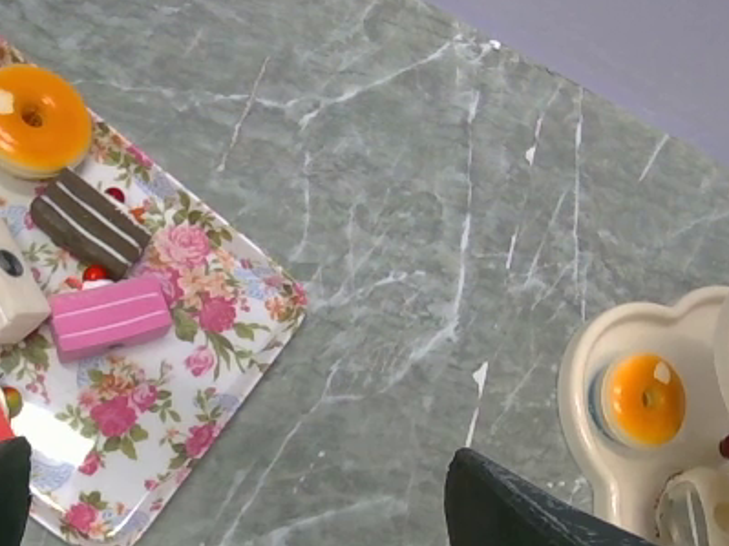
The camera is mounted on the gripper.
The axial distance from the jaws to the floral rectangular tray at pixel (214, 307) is 24.1 centimeters.
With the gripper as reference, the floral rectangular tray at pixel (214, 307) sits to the left.
